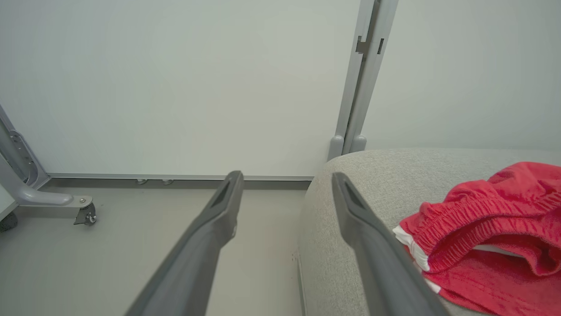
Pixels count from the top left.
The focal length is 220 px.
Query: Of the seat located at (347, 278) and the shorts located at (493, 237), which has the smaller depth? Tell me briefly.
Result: Should be the shorts.
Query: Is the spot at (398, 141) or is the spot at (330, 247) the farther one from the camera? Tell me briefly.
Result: Farther: the spot at (398, 141)
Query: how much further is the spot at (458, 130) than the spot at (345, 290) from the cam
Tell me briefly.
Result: Close to 17.1 inches.
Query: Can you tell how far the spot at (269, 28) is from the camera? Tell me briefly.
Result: Looks like 20.1 inches.
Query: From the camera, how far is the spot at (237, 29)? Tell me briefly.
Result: The depth is 20.0 inches.
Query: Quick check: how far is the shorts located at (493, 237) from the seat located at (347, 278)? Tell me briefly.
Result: My estimate is 5.6 inches.
